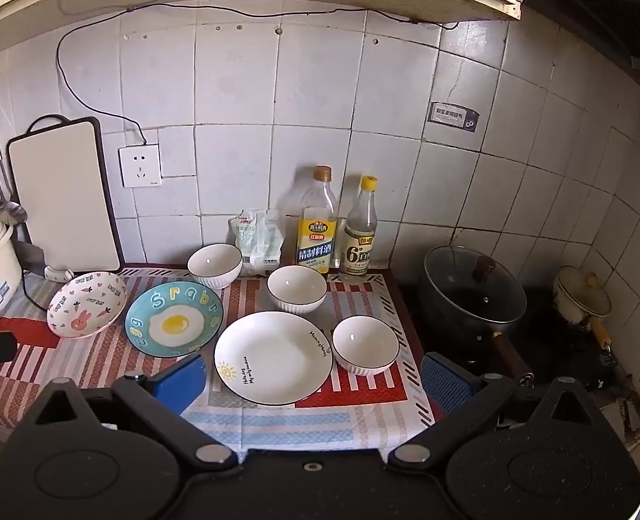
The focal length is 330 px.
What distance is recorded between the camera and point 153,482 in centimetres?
4.3

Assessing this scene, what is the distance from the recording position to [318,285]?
67.6 cm

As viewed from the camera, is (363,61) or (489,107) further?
(489,107)

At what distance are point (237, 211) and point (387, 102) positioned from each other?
0.38 meters

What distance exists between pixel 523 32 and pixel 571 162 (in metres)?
0.38

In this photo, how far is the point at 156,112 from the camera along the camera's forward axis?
21.67 inches

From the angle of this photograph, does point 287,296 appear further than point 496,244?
No

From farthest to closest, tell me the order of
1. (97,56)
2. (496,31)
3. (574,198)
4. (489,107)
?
1. (574,198)
2. (489,107)
3. (496,31)
4. (97,56)

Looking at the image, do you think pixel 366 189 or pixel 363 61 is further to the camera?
pixel 366 189

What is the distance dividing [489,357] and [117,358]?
0.74 m

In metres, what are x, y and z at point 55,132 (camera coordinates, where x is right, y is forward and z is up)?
(-0.547, 0.506, 0.280)

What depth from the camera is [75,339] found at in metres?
0.54

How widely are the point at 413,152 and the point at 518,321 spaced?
1.332 ft

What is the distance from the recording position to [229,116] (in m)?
0.58

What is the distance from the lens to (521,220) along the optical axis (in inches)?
31.14

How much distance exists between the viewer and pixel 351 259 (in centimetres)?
72.7

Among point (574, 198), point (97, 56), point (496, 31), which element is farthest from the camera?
point (574, 198)

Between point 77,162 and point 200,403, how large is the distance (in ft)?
1.79

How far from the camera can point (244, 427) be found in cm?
46.4

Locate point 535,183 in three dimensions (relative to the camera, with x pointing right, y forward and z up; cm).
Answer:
(55.2, 72.6, 20.5)

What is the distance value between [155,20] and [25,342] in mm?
695

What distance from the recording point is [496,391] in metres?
0.08

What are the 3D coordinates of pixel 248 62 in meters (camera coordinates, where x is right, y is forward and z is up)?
(-0.125, 0.523, 0.358)
